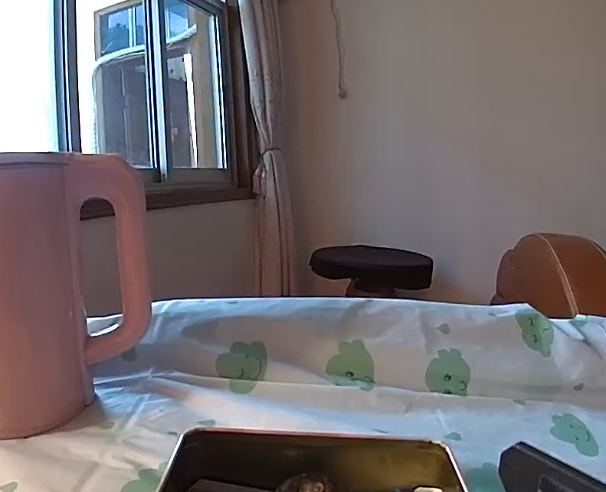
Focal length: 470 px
Operator: camera to the spot at pixel <264, 174> distance pls
In meters, please.
Robot: ~2.41 m.
Operator: Compare the spot at pixel <199, 255> with the spot at pixel <42, 387>: which one is closer to the camera?
Robot: The spot at pixel <42, 387>.
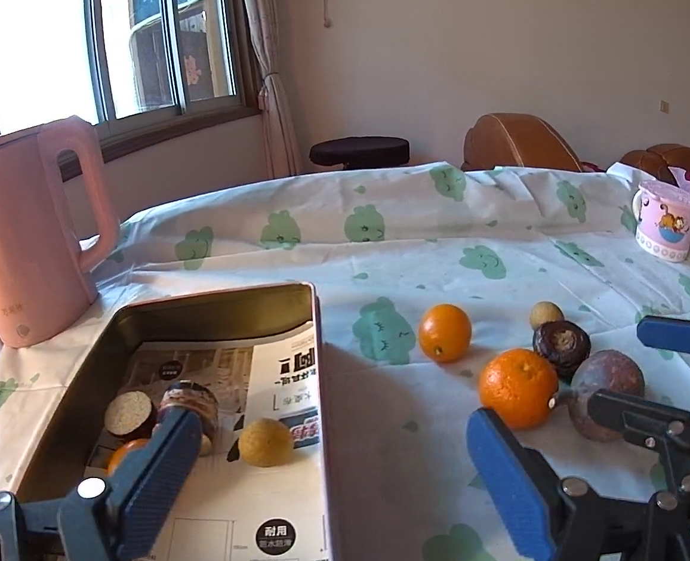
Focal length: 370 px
Operator: camera to the spot at pixel <421, 169> distance pls
In meters, please.
Robot: ~0.44 m.
Operator: Compare the spot at pixel <333, 88> with the spot at pixel <151, 112>: which one is closer to the camera?
Robot: The spot at pixel <151, 112>.
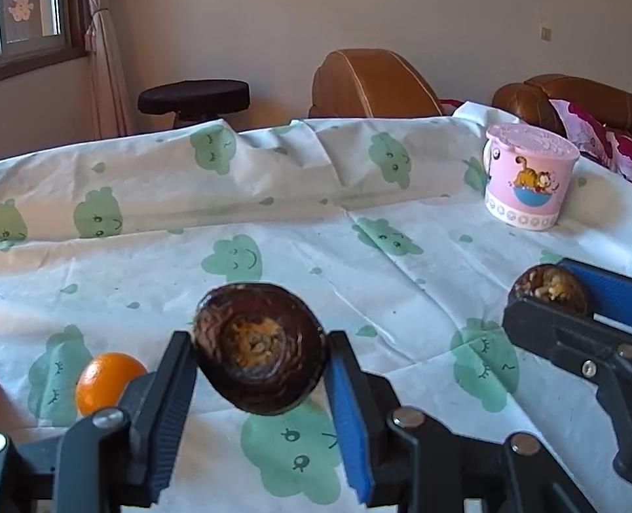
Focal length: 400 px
Operator: camera to the spot at pixel <558, 299> distance pls
In meters, please.
Robot: ~0.12 m.
Operator: Compare the spot at pixel <484, 222> with the spot at pixel <403, 345>: which one is closer to the camera?
Robot: The spot at pixel <403, 345>.
